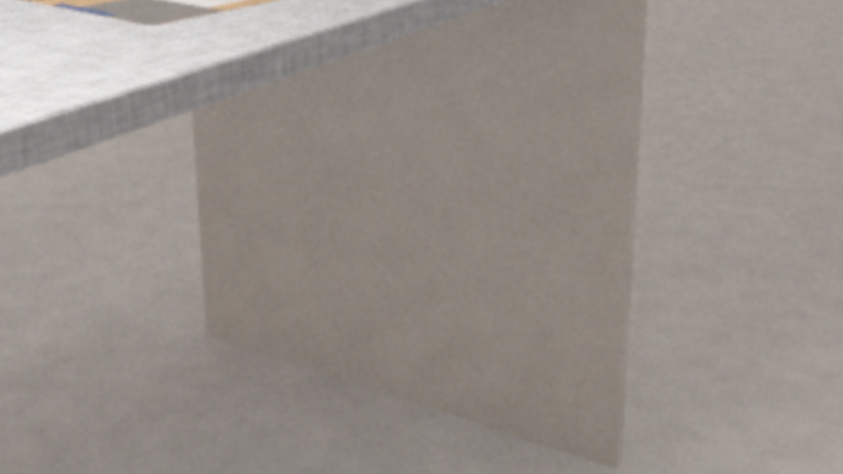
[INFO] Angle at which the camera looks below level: 22 degrees
